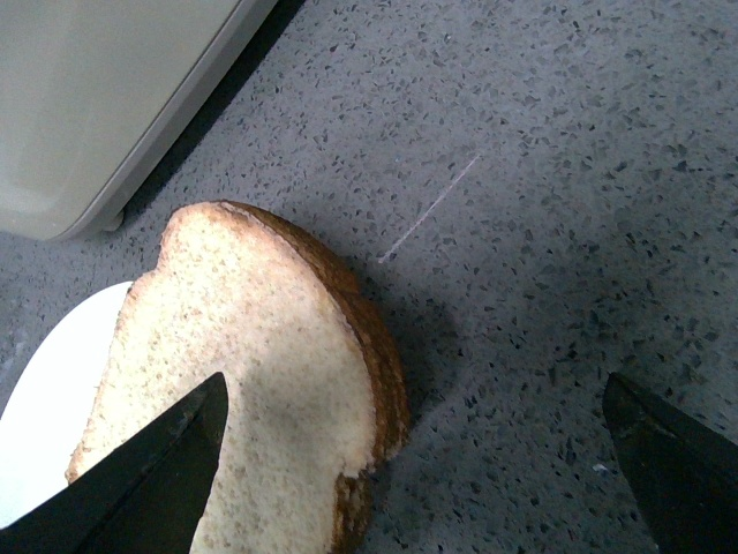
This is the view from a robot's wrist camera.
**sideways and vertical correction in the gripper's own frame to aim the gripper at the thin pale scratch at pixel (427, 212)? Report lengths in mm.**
right: 9 mm, then up: 20 mm

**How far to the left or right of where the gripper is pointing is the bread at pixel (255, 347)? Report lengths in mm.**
left: 35 mm

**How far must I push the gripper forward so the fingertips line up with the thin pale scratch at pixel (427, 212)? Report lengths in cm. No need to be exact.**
~5 cm

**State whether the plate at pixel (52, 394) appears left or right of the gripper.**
left

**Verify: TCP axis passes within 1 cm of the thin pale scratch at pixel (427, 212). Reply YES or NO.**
NO

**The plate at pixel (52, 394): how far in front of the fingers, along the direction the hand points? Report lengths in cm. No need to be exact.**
~7 cm

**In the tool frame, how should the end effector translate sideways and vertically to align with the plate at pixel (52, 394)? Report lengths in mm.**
left: 149 mm, then down: 75 mm

